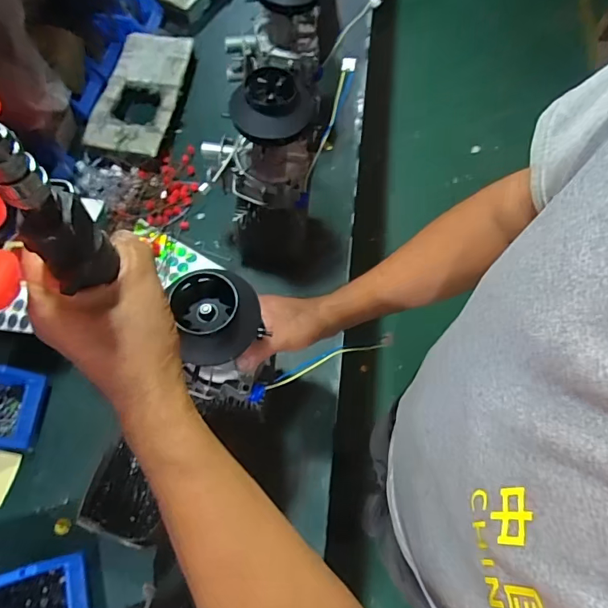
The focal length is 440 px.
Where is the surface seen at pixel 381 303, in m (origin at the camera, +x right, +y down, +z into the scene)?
(0.087, 0.000, 0.496)

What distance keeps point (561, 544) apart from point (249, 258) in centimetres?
74.4

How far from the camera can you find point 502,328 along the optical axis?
0.815 ft

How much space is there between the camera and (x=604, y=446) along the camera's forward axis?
169mm

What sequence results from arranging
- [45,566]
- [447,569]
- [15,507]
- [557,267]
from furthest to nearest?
[15,507]
[45,566]
[447,569]
[557,267]

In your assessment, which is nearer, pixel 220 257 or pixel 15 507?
pixel 15 507

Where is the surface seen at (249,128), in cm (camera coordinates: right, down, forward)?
(-6.9, -21.9, 56.9)

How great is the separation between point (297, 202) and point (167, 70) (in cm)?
54.9

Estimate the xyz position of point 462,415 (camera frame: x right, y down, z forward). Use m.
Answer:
(0.099, 0.070, 0.274)

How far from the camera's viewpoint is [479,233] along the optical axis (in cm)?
42.9

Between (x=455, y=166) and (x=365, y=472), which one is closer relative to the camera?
(x=365, y=472)

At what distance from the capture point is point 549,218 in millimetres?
256

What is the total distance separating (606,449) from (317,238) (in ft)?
2.440

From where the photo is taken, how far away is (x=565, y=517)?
17.5 cm

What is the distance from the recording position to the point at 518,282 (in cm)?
25.0

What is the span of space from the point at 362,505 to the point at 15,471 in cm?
84.2

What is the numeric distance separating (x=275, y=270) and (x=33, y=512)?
0.572 metres

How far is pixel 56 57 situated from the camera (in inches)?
35.19

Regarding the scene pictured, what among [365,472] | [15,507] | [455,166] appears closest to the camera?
[15,507]

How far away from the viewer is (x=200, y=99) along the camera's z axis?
41.93 inches

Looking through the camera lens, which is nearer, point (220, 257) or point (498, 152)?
point (220, 257)

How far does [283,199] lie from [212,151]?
0.129 metres

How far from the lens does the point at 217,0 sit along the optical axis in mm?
1245
